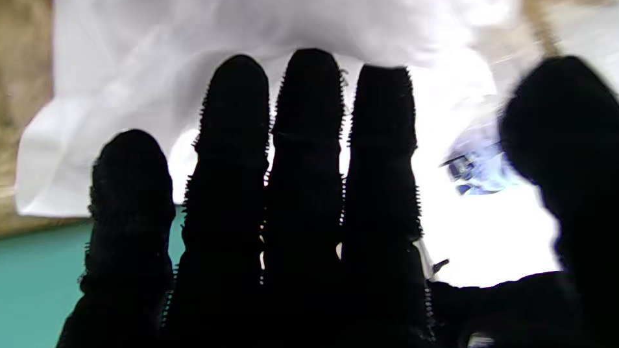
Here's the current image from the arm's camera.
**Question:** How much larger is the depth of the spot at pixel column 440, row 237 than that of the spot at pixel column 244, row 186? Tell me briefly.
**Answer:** 47 inches more distance.

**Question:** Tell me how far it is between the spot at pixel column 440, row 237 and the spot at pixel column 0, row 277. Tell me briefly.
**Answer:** Somewhere around 50 inches.

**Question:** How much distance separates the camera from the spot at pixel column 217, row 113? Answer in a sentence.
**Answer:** I'd say 3 inches.

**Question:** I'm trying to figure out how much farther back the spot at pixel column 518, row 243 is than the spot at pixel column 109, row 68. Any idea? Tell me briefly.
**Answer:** About 48 inches further away.

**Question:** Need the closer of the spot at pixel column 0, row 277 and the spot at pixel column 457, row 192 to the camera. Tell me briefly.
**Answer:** Should be the spot at pixel column 0, row 277.

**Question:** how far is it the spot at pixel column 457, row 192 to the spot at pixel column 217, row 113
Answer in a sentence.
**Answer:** I get 57 inches.

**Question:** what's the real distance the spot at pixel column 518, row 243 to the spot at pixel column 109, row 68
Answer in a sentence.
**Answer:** It comes to 58 inches.

